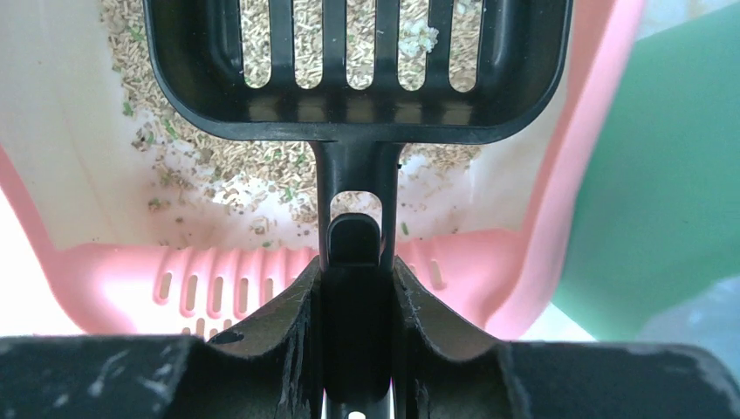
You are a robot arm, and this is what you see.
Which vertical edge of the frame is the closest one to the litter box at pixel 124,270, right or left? Left
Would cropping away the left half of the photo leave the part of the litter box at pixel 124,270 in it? No
